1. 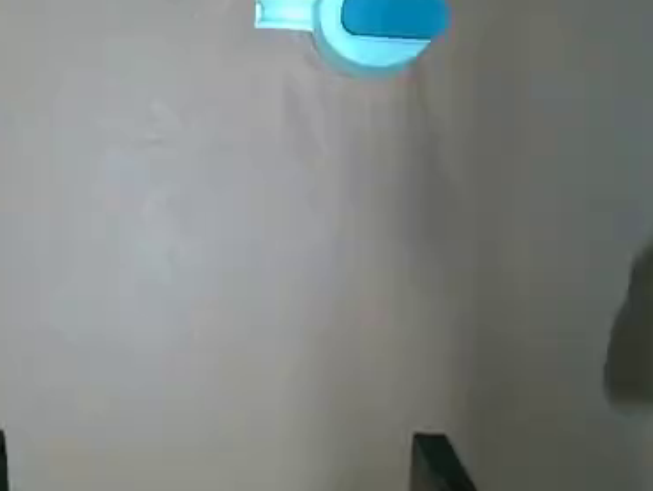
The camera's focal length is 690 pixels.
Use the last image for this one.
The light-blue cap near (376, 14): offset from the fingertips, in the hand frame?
6.8 centimetres right, 12.9 centimetres up and 20.4 centimetres forward
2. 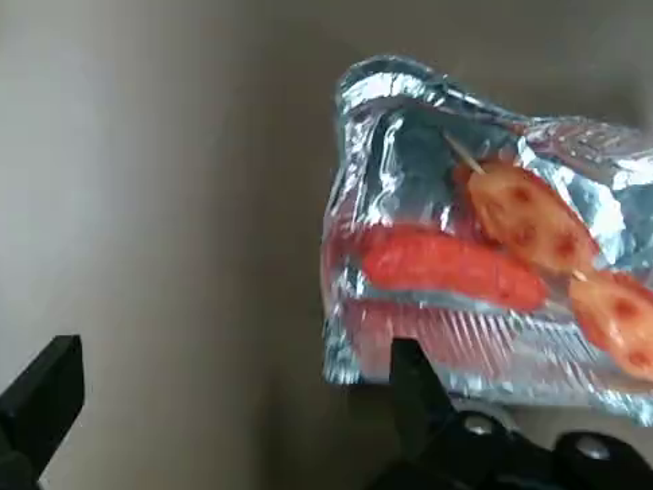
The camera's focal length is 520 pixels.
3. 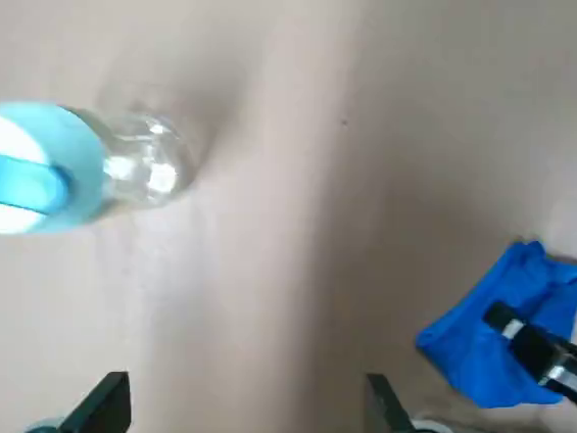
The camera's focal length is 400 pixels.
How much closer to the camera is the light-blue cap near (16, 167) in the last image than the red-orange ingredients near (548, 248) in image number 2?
7.0 centimetres
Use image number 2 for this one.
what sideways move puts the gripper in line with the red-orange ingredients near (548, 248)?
13.6 centimetres right
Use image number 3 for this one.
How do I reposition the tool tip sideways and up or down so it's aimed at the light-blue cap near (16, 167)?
10.0 centimetres left and 8.4 centimetres up
